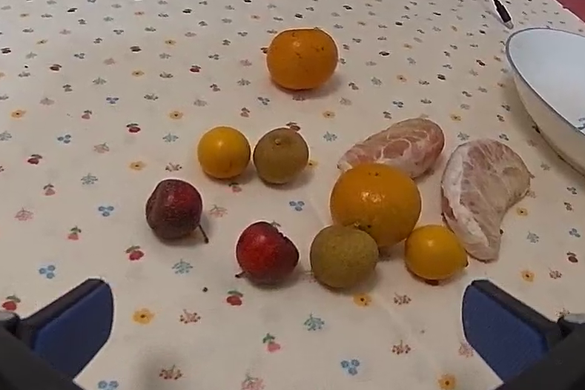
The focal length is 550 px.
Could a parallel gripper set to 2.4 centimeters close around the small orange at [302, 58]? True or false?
false
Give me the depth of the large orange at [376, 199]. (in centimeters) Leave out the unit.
23.0
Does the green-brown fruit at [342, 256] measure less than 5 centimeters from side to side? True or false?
true
